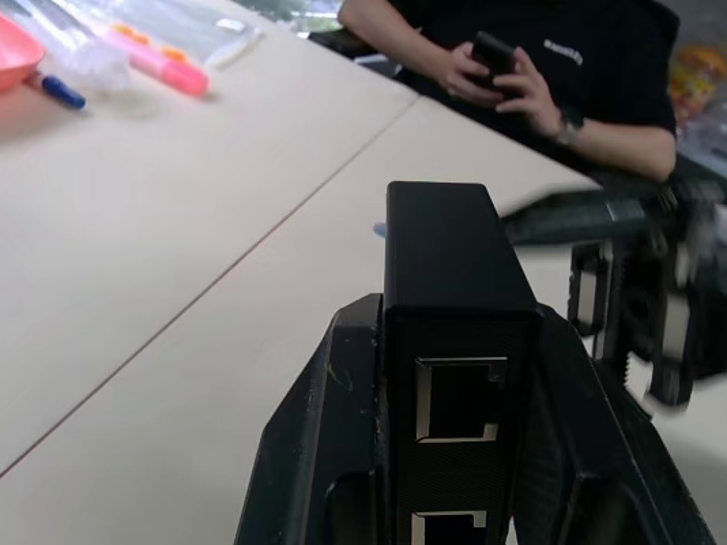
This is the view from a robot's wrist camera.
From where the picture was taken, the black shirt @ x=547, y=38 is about 98.8 cm away.
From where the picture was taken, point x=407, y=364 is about 7.3 cm away.
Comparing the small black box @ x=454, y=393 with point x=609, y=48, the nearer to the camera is the small black box @ x=454, y=393.
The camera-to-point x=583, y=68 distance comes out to 99.2 cm.
